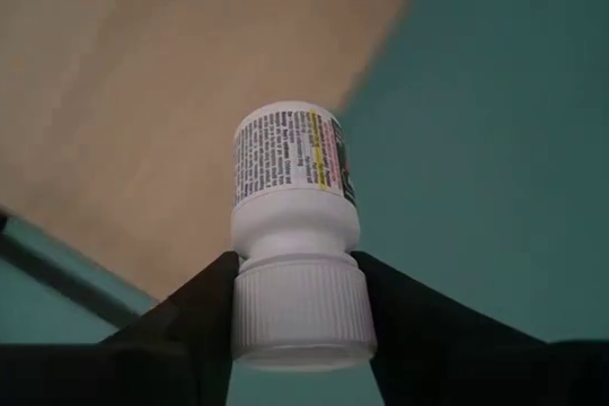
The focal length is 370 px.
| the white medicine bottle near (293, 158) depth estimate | 4 inches. |
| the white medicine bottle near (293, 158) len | 3 inches. |
